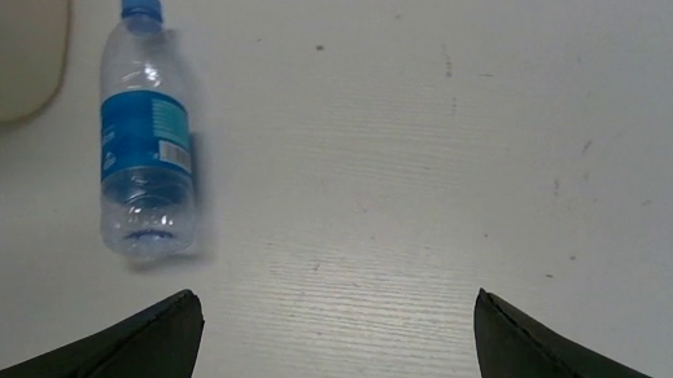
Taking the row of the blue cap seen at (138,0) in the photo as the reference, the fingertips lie below it.
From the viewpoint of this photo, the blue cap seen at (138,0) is 0.415 m away.
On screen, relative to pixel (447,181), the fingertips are lower.
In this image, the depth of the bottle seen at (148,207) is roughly 0.344 m.
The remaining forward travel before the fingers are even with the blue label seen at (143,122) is 0.211 m.
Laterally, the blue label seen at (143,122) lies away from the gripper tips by 0.147 m to the left.
